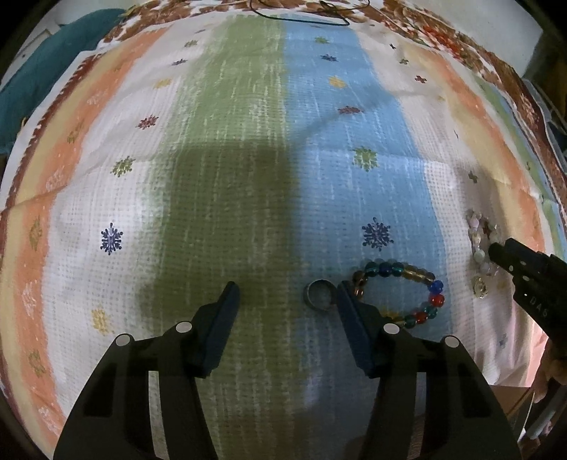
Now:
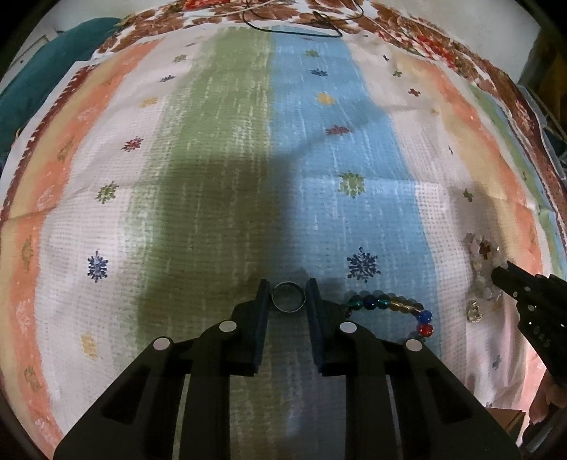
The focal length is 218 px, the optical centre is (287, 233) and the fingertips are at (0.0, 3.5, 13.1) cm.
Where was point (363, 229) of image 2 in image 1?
[377, 200]
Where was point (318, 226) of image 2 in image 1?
[334, 196]
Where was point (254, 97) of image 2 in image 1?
[268, 78]
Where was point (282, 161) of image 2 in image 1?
[298, 136]
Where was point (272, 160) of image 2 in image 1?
[288, 135]
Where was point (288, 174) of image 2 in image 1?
[305, 147]
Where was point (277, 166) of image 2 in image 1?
[294, 141]
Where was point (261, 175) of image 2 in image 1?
[278, 148]
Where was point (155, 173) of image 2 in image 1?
[172, 147]
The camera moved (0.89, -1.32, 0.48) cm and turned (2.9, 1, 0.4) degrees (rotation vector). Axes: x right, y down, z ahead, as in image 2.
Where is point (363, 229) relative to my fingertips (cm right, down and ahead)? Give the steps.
In image 1: (377, 200)
Lens distortion: too large to triangulate
Estimated depth ≈ 14.0 cm
Right of the camera ≈ 5.1 cm
Down from the camera ≈ -0.3 cm
From the fingertips = (right, down, depth) − fingertips = (5.1, -0.3, 14.0) − (0.0, 3.5, 13.1) = (5.1, -3.8, 0.9) cm
Would closing now pinch that exact spot? no
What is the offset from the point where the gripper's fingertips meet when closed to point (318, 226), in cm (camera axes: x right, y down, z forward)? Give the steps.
In image 1: (334, 196)
Lens distortion: small
With the camera's turn undone = (334, 196) rotated by (-2.9, -1, -0.4) degrees = (329, 207)
Shift in y = 207 − 226 = -19 px
Pixels from centre = 207 − 233 = -26 px
Depth = (focal length × move down − pixels from centre × move ahead) / shift = (218 × (-1.32) − (-26) × 0.48) / (-19) = (-287.76 − (-12.48)) / (-19) = -275.28 / (-19) = 14.5 cm
Right of the camera = (x − centre x) × depth / focal length = (318 − 287) × 14.5 / 218 = 2.1 cm
Down from the camera = (y − centre y) × depth / focal length = (226 − 233) × 14.5 / 218 = -0.5 cm
From the fingertips = (right, down, depth) − fingertips = (2.1, -0.5, 14.5) − (0.0, 3.5, 13.1) = (2.1, -4.0, 1.4) cm
Would closing now pinch that exact spot? no
